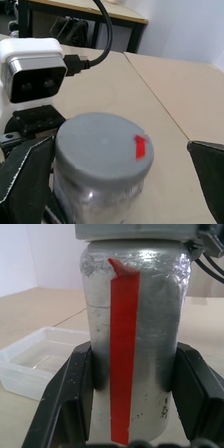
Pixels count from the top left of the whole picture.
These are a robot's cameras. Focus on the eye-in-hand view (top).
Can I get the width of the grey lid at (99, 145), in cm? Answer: approx. 5cm
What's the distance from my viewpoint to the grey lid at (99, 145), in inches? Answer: approx. 4in
